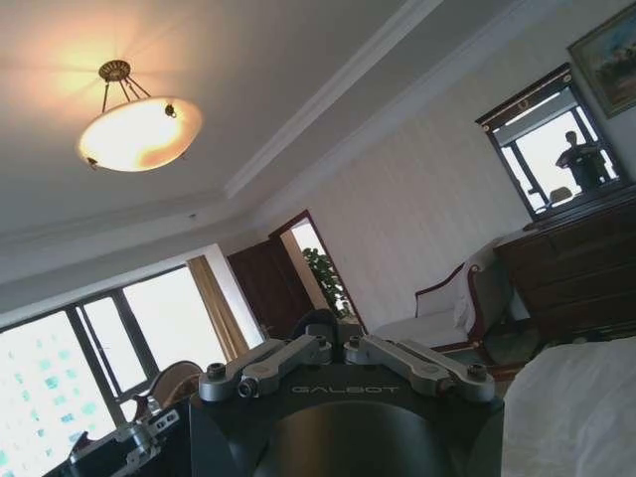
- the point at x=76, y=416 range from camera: 3.84 m.
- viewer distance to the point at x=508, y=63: 3.04 m.
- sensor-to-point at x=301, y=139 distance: 3.52 m.
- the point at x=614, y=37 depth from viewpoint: 2.60 m.
